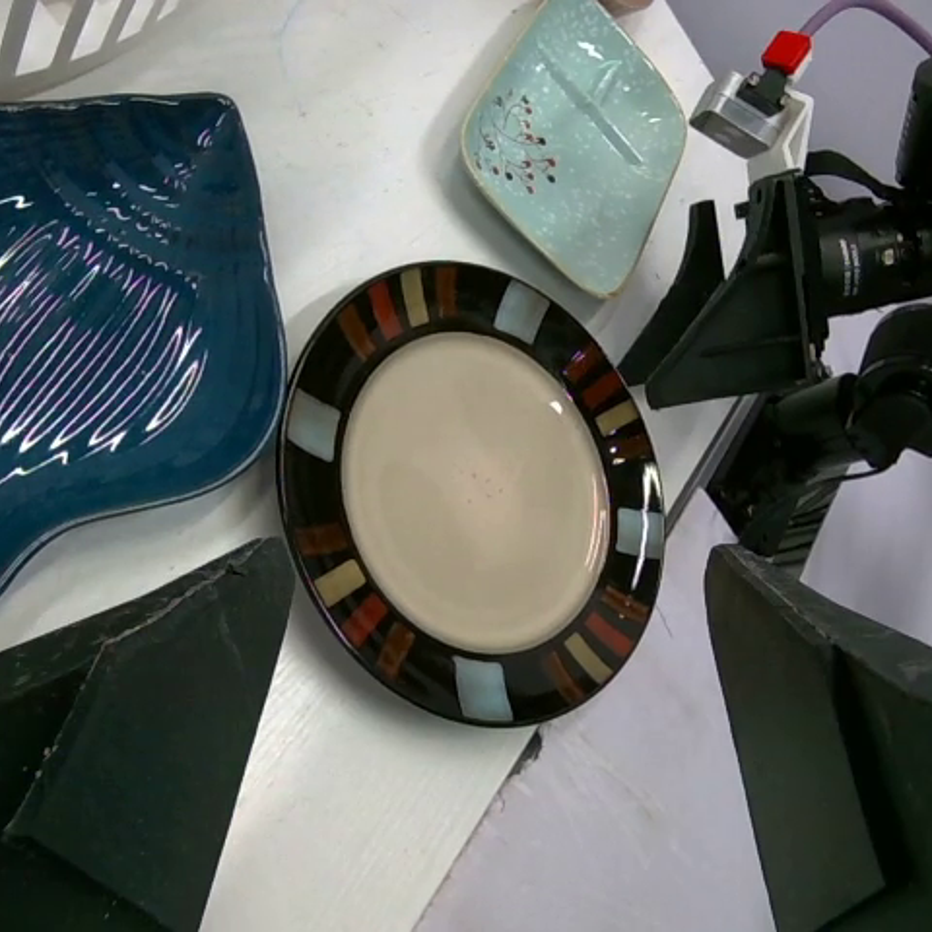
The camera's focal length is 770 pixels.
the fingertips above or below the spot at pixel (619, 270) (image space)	below
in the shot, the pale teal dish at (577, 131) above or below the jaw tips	above
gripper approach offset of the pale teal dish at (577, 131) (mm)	399
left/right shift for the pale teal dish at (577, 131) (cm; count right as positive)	4
